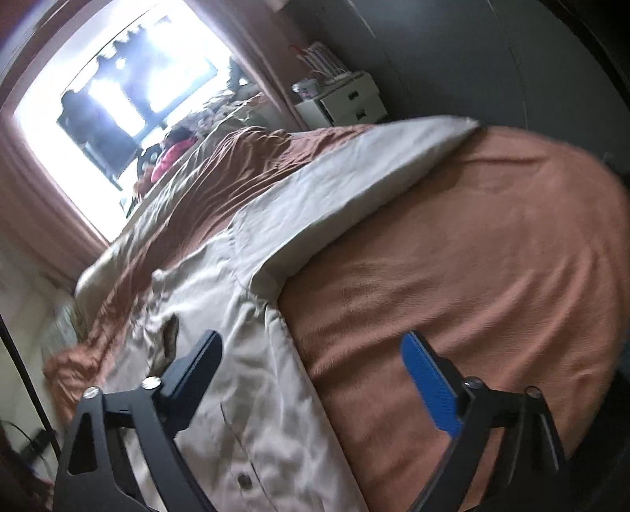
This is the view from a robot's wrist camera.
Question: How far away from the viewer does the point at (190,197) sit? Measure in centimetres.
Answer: 72.3

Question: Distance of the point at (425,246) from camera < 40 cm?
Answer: Yes.

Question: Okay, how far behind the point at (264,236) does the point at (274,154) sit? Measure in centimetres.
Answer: 25.8

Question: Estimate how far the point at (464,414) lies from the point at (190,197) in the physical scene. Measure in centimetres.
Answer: 85.2

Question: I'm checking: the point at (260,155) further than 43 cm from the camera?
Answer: Yes.

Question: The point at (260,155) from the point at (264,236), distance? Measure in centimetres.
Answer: 39.1

